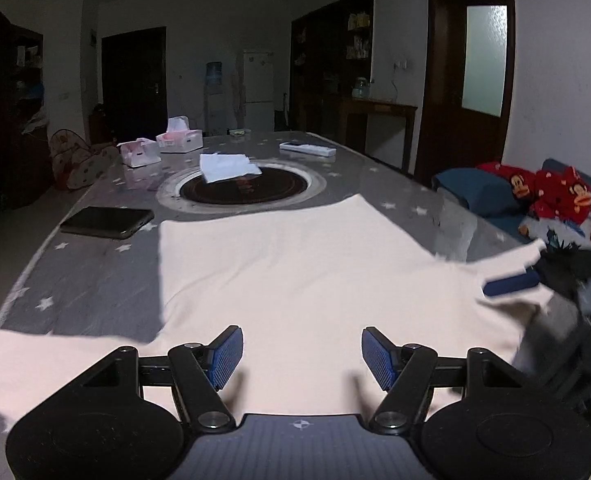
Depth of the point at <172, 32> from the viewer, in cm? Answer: 362.6 centimetres
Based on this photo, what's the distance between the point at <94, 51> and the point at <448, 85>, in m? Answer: 4.679 metres
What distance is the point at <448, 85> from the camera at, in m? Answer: 2.151 metres
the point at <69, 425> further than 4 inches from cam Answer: no
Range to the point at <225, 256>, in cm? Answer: 31.2 centimetres
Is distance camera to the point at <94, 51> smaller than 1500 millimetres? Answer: no
